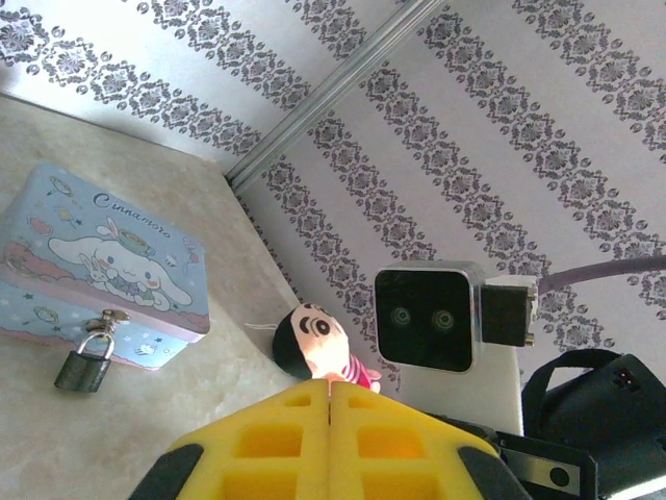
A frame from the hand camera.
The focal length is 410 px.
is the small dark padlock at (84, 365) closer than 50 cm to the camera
Yes.
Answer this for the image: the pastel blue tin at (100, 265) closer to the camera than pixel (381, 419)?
No.
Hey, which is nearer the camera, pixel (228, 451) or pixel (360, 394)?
pixel (228, 451)
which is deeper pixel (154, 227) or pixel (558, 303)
pixel (558, 303)
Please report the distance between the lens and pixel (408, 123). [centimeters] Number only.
73.8
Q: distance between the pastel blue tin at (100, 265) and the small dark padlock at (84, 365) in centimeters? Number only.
8.0
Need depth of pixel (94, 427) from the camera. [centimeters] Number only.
32.4
